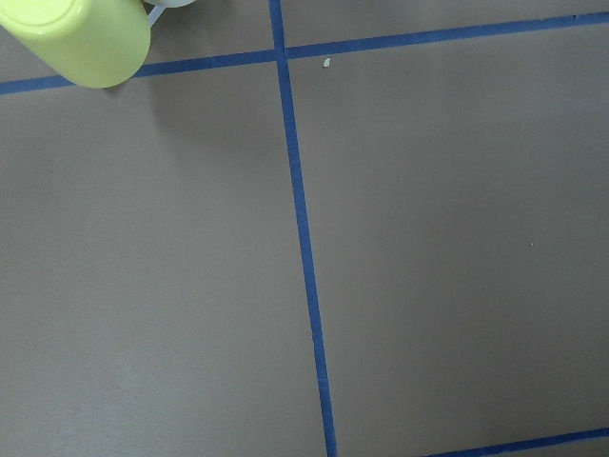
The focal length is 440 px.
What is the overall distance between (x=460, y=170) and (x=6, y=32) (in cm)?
41.1

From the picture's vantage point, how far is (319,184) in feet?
1.308

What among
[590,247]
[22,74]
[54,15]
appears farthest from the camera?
[590,247]

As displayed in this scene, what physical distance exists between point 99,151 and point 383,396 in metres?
0.344

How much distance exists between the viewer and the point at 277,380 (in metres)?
0.418

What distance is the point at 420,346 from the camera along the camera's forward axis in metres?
0.420

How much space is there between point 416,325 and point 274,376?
0.466 feet

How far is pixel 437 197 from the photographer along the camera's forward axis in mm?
404

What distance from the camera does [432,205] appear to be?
15.95 inches

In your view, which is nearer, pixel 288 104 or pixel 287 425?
pixel 288 104

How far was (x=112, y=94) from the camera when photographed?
0.382 m

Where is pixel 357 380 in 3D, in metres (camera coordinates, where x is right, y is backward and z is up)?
(0.050, -0.421, -0.142)

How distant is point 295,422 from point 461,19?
0.398 m

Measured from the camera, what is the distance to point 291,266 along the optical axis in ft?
1.331

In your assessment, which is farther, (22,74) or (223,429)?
(223,429)

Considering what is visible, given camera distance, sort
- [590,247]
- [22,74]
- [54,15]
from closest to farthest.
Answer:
[54,15], [22,74], [590,247]

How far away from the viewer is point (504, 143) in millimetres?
402

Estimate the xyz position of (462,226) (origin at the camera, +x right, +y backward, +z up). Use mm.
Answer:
(146, -408, 5)

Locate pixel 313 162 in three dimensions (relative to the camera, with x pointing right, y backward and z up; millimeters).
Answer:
(8, -396, 62)

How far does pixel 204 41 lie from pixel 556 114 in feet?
1.051

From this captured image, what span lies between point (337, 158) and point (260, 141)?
7.0 cm

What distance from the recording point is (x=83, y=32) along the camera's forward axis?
0.239 m

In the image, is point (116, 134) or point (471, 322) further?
point (471, 322)
